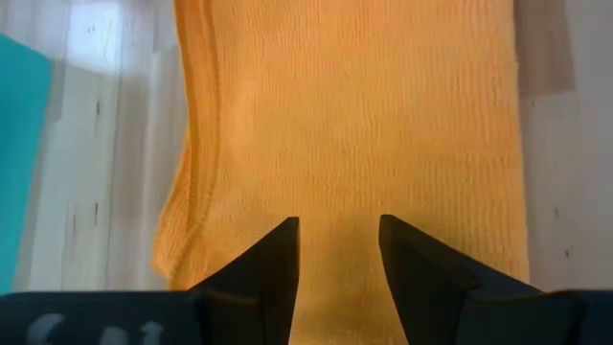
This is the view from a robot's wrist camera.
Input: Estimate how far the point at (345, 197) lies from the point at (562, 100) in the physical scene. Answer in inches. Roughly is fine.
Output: Around 4 inches, point to point.
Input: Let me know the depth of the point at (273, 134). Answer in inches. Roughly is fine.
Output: Looks like 7 inches.
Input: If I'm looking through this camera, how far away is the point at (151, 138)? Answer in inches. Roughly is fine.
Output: Roughly 9 inches from the viewpoint.
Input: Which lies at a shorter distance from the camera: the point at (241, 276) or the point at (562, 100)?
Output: The point at (241, 276), it seems.
